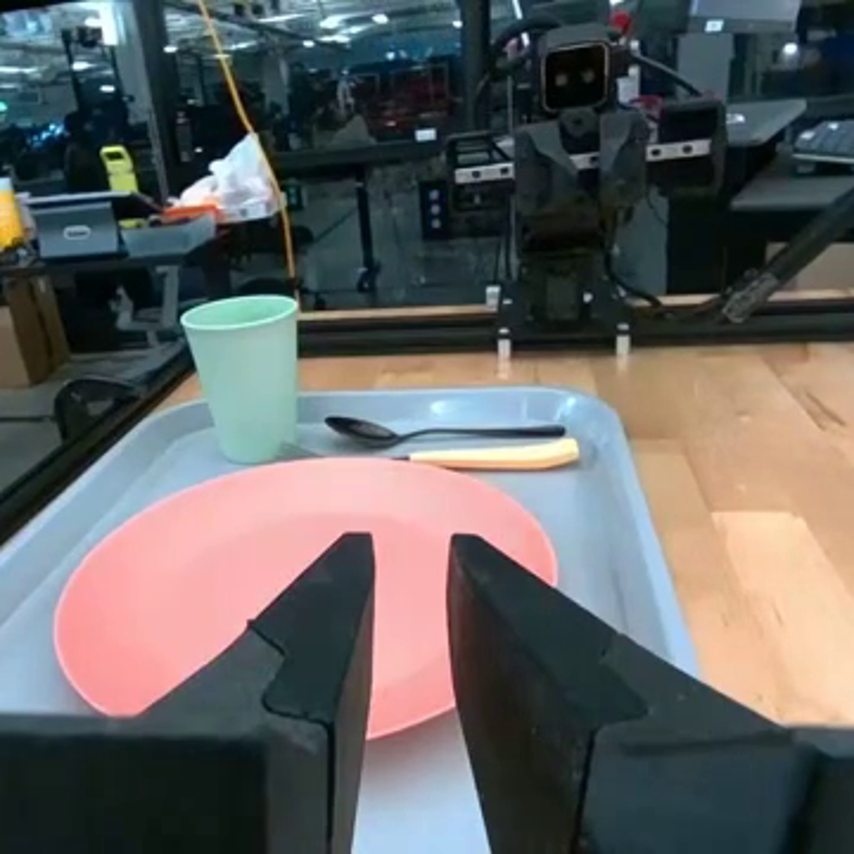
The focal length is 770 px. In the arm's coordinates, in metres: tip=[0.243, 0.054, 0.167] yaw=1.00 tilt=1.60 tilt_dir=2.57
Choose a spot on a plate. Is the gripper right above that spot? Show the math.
Plate: pixel (214, 620)
Spot straight below the gripper: below the image
Gap right in the image ≈ -0.087 m
Gap up in the image ≈ 0.240 m
Image right, in the arm's axes = (cos(yaw), sin(yaw)) = (cos(1.00), sin(1.00)) = (0.540, 0.841)
Image up, in the arm's axes = (-sin(yaw), cos(yaw)) = (-0.841, 0.540)
Move = gap right × image right + gap up × image up = -0.087 × (0.540, 0.841) + 0.240 × (-0.841, 0.540) = (-0.249, 0.056) m
New position = tip + move = (0.243, 0.054) + (-0.249, 0.056) = (-0.006, 0.110) m
Length of the move = √((-0.249)² + 0.056²) = 0.255 m
Lined up (within 0.02 m)? 0.255 ≥ 0.02, so no
